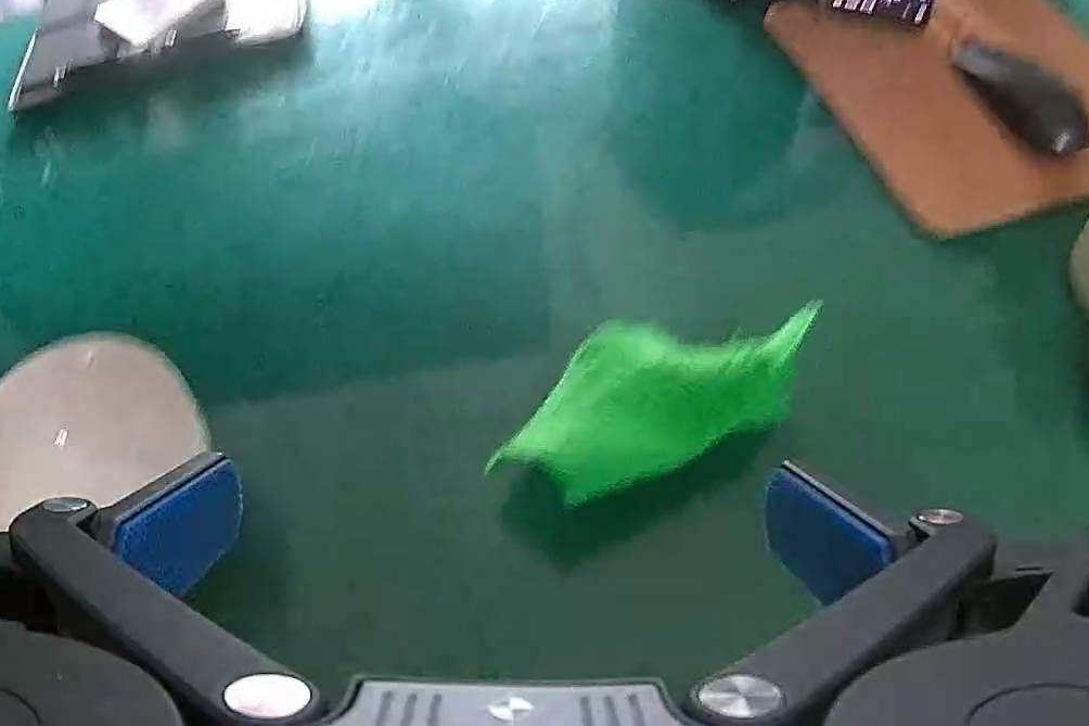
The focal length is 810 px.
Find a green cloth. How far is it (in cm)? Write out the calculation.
Position in the image: (641, 399)
Opposite edges: (501, 447), (804, 337)
Apparent size = √((804 − 501)² + (447 − 337)²) = 322 px
Physical size ≈ 11.3 cm
Depth = focal length × physical size ÷ apparent size = 810 × 11.3 ÷ 322 = 28.4 cm
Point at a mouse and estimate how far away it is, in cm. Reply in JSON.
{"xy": [1033, 101], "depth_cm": 37.9}
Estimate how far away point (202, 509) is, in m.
0.112
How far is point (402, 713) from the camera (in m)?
0.055
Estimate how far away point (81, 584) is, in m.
0.070
